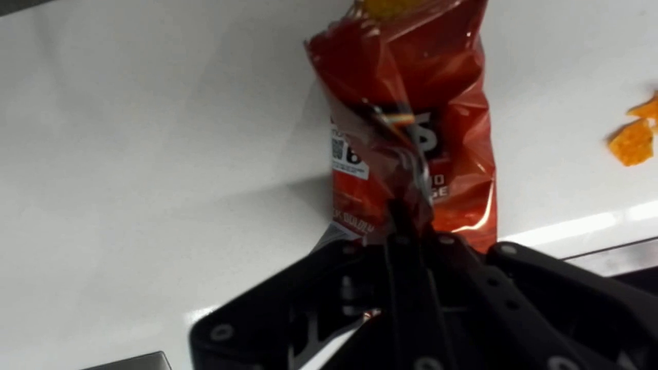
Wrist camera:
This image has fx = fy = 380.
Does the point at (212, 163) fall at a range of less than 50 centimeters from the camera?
Yes.
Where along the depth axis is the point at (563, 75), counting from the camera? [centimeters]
19.1 centimeters from the camera.
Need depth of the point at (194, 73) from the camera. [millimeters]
Its depth is about 193 millimeters.
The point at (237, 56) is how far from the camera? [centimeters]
The depth is 19.1 centimeters.
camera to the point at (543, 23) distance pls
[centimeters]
It's about 18.5 centimeters away.
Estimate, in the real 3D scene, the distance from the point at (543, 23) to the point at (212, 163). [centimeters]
18.3 centimeters
